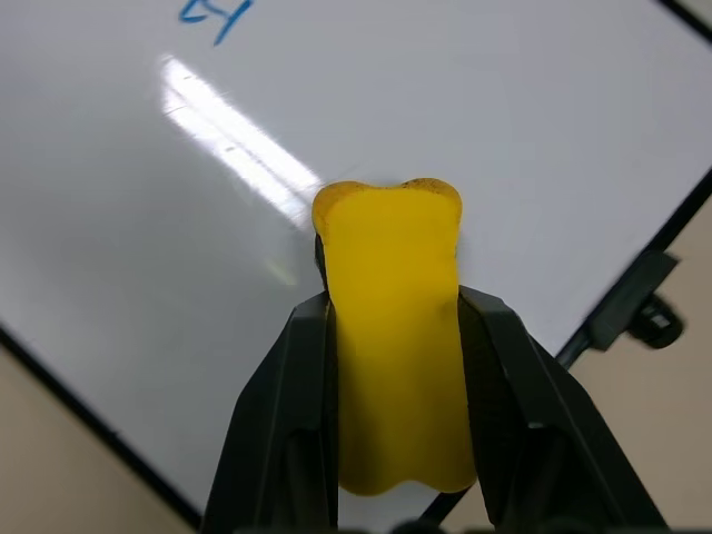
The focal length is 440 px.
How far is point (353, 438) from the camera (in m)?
0.088
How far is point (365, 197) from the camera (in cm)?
9.9
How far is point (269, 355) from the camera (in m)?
0.076
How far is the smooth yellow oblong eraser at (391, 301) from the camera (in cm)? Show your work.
Actual size ≈ 6.2 cm
Endpoints: (385, 187), (401, 481)
Size in the image = √((401 - 385)² + (481 - 187)²) = 294 px
Depth = focal length · actual size / size in the image = 440 · 6.2 / 294 = 9.3 cm
